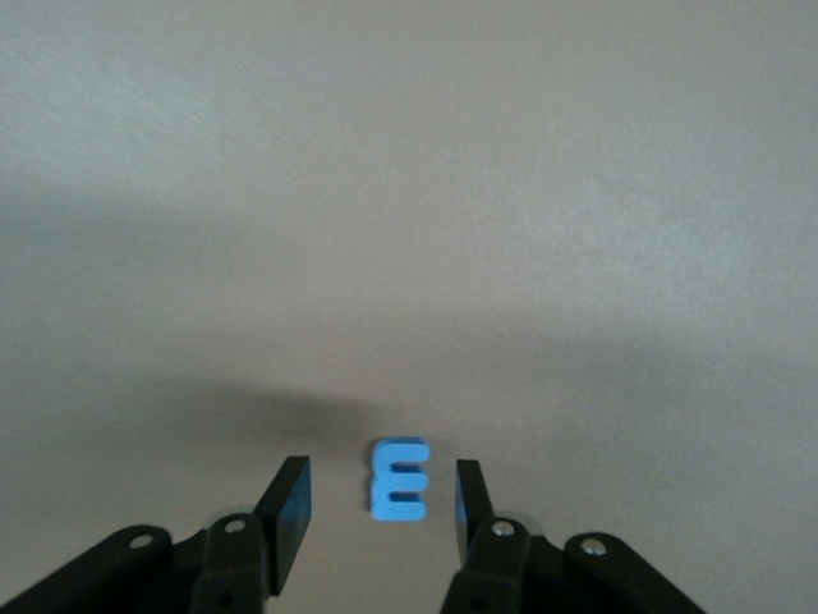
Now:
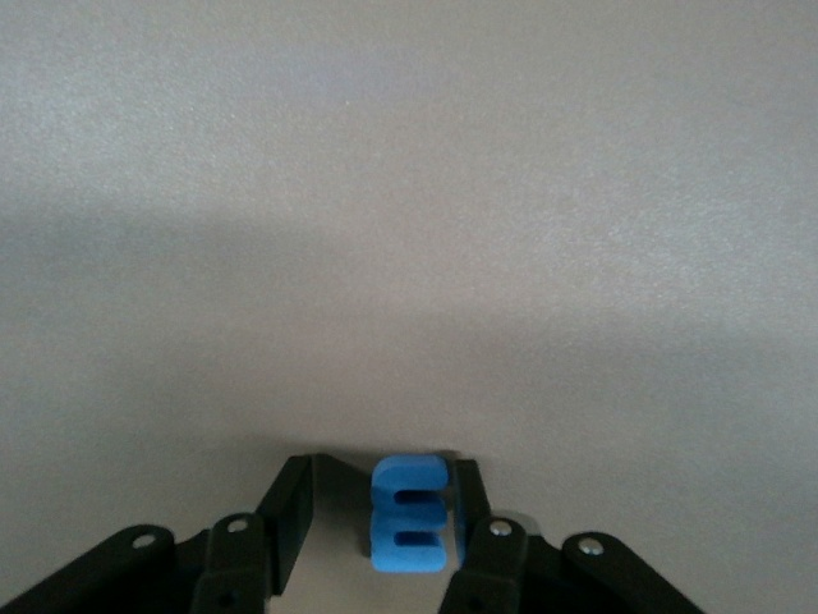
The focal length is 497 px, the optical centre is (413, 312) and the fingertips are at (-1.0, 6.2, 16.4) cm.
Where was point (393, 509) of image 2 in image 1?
[388, 476]
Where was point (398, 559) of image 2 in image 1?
[392, 511]
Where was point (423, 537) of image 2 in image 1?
[410, 496]
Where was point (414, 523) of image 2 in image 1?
[404, 486]
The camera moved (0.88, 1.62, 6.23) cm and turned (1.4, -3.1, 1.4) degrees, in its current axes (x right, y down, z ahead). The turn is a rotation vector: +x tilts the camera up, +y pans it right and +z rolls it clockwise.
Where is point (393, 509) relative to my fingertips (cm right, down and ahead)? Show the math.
In image 1: (388, 476)
Lens distortion: small
Corrected for the turn = (388, 476) rotated by (-1.4, 3.1, -1.4) degrees = (419, 490)
Shift in x = 419 - 393 = 26 px
Pixels from centre = 419 - 413 = 6 px
Depth = (focal length × move right - pixels from centre × move ahead) / shift = (497 × 0.88 - 6 × 6.23) / 26 = (437.36 - 37.38) / 26 = 399.98 / 26 = 15.4 cm
Right of the camera = (x - centre x) × depth / focal length = (393 - 413) × 15.4 / 497 = -0.6 cm
Down from the camera = (y - centre y) × depth / focal length = (509 - 312) × 15.4 / 497 = 6.1 cm
Offset = (right, down, depth) - fingertips = (-0.6, 6.1, 15.4) - (-1.0, 6.2, 16.4) = (0.4, -0.1, -1.0) cm
Would closing now pinch that exact spot? yes
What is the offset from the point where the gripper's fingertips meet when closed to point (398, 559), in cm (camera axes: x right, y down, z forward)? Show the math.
In image 1: (392, 511)
Lens distortion: small
Corrected for the turn = (392, 511) rotated by (-1.4, 3.1, -1.4) degrees = (424, 525)
Shift in y = 525 - 559 = -34 px
Pixels from centre = 525 - 312 = 213 px
Depth = (focal length × move down - pixels from centre × move ahead) / shift = (497 × 1.62 - 213 × 6.23) / (-34) = (805.14 - 1326.99) / (-34) = -521.85 / (-34) = 15.3 cm
Right of the camera = (x - centre x) × depth / focal length = (398 - 413) × 15.3 / 497 = -0.5 cm
Down from the camera = (y - centre y) × depth / focal length = (559 - 312) × 15.3 / 497 = 7.6 cm
Offset = (right, down, depth) - fingertips = (-0.5, 7.6, 15.3) - (-1.0, 6.2, 16.4) = (0.5, 1.4, -1.1) cm
Would closing now pinch that exact spot? maybe
